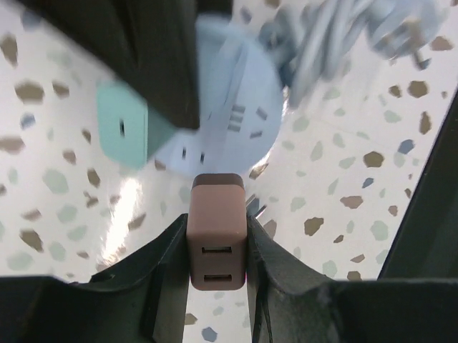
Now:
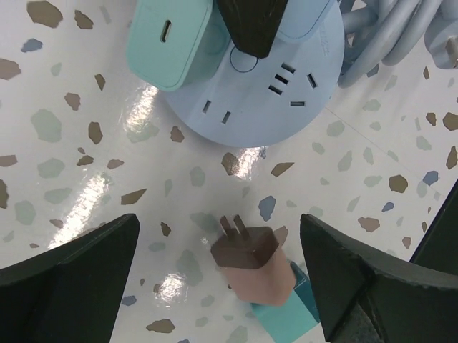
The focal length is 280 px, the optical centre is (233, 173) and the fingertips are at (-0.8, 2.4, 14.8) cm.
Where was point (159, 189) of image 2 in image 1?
[156, 211]
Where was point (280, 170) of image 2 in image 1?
[257, 172]
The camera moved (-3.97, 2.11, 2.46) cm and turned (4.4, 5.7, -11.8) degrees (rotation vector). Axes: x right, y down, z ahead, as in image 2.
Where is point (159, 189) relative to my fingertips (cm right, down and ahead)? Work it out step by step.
Match in image 1: (156, 211)
Lens distortion: small
Without the rotation = (156, 211) rotated by (-4.4, -5.7, 11.8) degrees = (115, 214)
Parallax in x = 115 − 159 = -44 px
Pixels from centre = 115 − 233 = -118 px
Depth = (focal length × move right − pixels from centre × move ahead) ÷ parallax = (280 × (-3.97) − (-118) × 2.46) ÷ (-44) = (-1111.6 − (-290.28)) ÷ (-44) = -821.32 ÷ (-44) = 18.7 cm
Right of the camera = (x − centre x) × depth ÷ focal length = (159 − 233) × 18.7 ÷ 280 = -4.9 cm
Down from the camera = (y − centre y) × depth ÷ focal length = (189 − 173) × 18.7 ÷ 280 = 1.1 cm
Offset = (right, down, depth) − fingertips = (-4.9, 1.1, 18.7) − (-0.8, 2.4, 14.8) = (-4.1, -1.3, 3.9) cm
Would the fingertips close on that exact spot? no
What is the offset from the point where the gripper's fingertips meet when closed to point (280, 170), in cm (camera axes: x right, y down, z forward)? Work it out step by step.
Match in image 1: (257, 172)
Lens distortion: small
Without the rotation = (257, 172) rotated by (-4.4, -5.7, 11.8) degrees = (227, 195)
Parallax in x = 227 − 280 = -53 px
Pixels from centre = 227 − 233 = -6 px
Depth = (focal length × move right − pixels from centre × move ahead) ÷ parallax = (280 × (-3.97) − (-6) × 2.46) ÷ (-53) = (-1111.6 − (-14.76)) ÷ (-53) = -1096.84 ÷ (-53) = 20.7 cm
Right of the camera = (x − centre x) × depth ÷ focal length = (280 − 233) × 20.7 ÷ 280 = 3.5 cm
Down from the camera = (y − centre y) × depth ÷ focal length = (170 − 173) × 20.7 ÷ 280 = -0.2 cm
Offset = (right, down, depth) − fingertips = (3.5, -0.2, 20.7) − (-0.8, 2.4, 14.8) = (4.3, -2.6, 5.9) cm
Would the fingertips close on that exact spot? no
